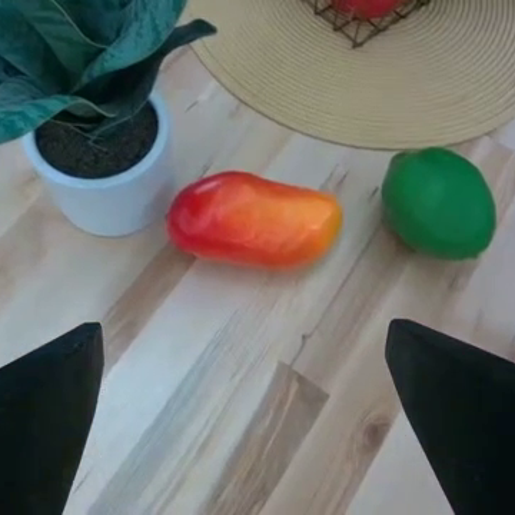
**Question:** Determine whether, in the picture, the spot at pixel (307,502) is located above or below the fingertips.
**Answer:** Below

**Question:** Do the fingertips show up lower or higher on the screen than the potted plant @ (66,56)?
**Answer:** Lower

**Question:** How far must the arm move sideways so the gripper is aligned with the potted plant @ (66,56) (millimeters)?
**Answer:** Left: 78 millimeters

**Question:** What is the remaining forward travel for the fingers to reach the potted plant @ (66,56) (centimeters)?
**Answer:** About 15.1 centimeters

